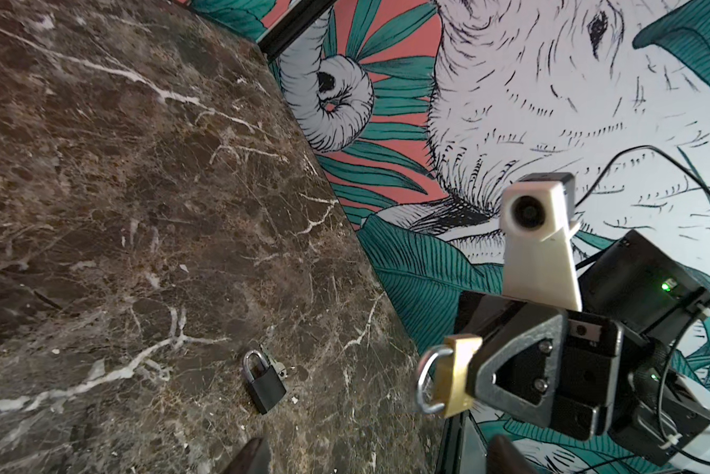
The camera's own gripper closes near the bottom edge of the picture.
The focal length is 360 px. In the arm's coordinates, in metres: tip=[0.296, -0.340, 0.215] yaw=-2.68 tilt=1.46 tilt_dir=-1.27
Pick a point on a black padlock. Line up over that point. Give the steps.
Black padlock: at (266, 388)
Where the gripper would land: below the picture
Error right in the picture ≈ 0.094 m
Error up in the picture ≈ 0.139 m
Picture right, in the arm's axes = (cos(yaw), sin(yaw)) = (cos(-2.68), sin(-2.68)) = (-0.895, -0.445)
Picture up, in the arm's axes = (-sin(yaw), cos(yaw)) = (0.445, -0.895)
Move = error right × picture right + error up × picture up = 0.094 × (-0.895, -0.445) + 0.139 × (0.445, -0.895) = (-0.022, -0.166) m
Goal = tip + move = (0.296, -0.340) + (-0.022, -0.166) = (0.274, -0.506) m
Length of the move = √((-0.022)² + (-0.166)²) = 0.167 m
Lined up before moving (within 0.02 m)? 0.167 ≥ 0.02, so no
